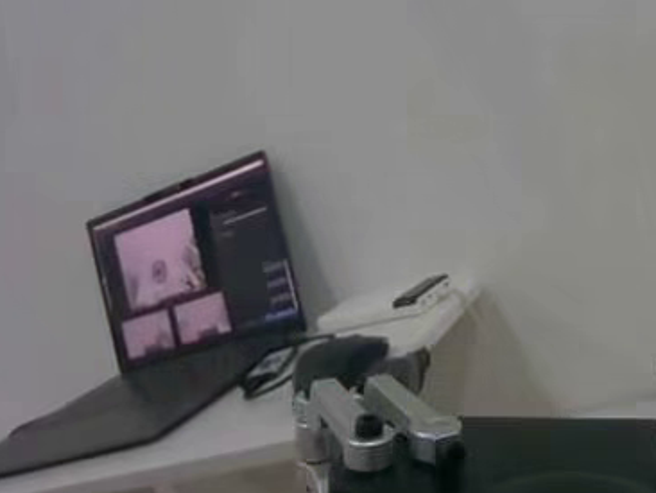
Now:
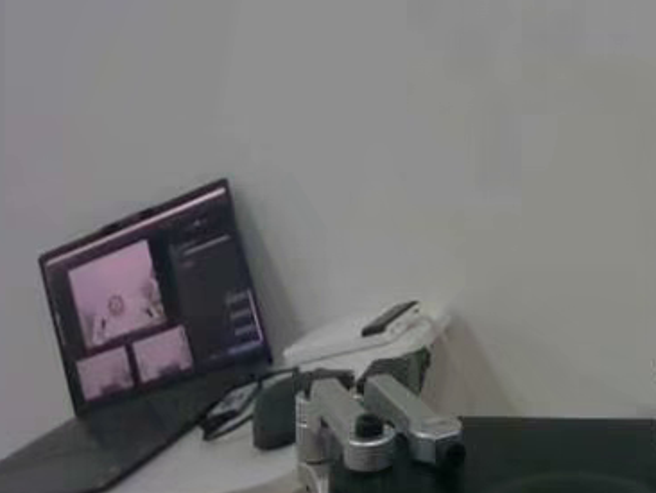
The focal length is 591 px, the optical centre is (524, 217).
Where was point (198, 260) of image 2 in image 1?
[237, 230]
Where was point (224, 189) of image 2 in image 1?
[262, 161]
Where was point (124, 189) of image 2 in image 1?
[167, 159]
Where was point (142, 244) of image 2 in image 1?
[184, 213]
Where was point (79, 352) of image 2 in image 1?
[124, 313]
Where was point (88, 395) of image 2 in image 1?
[133, 354]
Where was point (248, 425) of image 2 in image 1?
[287, 386]
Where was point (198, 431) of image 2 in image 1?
[238, 390]
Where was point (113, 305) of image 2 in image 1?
[157, 270]
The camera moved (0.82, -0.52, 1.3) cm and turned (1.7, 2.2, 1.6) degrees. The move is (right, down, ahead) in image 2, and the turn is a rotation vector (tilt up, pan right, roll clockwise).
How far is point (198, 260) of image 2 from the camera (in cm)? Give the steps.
In image 1: (237, 230)
Lens distortion: small
Corrected for the turn = (237, 230) rotated by (-1.7, -2.2, -1.6) degrees = (209, 256)
Shift in x = 209 - 198 = 11 px
Pixels from centre = 209 - 524 = -315 px
Depth = (focal length * move right - pixels from centre * move ahead) / shift = (591 * 0.82 - (-315) * 1.3) / 11 = (484.62 - (-409.5)) / 11 = 894.12 / 11 = 81.3 cm
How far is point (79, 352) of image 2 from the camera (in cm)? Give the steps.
In image 1: (124, 313)
Lens distortion: small
Corrected for the turn = (124, 313) rotated by (-1.7, -2.2, -1.6) degrees = (91, 346)
Shift in x = 91 - 79 = 12 px
Pixels from centre = 91 - 524 = -433 px
Depth = (focal length * move right - pixels from centre * move ahead) / shift = (591 * 0.82 - (-433) * 1.3) / 12 = (484.62 - (-562.9)) / 12 = 1047.52 / 12 = 87.3 cm
